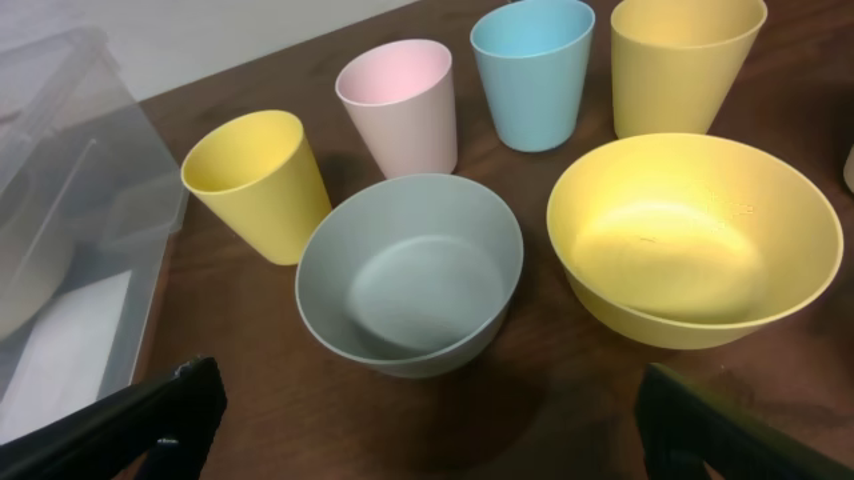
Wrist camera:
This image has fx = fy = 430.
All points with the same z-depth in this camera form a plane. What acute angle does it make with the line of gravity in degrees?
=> 48
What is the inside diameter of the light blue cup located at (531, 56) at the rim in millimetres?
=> 66
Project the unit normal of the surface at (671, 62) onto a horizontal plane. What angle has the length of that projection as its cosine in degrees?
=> 10
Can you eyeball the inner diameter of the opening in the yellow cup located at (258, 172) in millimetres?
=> 68
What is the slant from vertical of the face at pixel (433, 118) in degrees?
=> 8
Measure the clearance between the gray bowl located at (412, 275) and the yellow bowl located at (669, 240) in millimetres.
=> 14
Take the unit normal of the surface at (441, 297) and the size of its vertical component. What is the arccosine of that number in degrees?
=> 1
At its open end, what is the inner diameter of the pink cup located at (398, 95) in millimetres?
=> 69
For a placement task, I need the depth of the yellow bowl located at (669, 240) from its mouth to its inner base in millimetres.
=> 45
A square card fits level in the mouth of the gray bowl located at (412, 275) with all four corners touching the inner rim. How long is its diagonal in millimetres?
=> 111
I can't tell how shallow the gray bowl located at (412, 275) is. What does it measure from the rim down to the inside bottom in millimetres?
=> 45
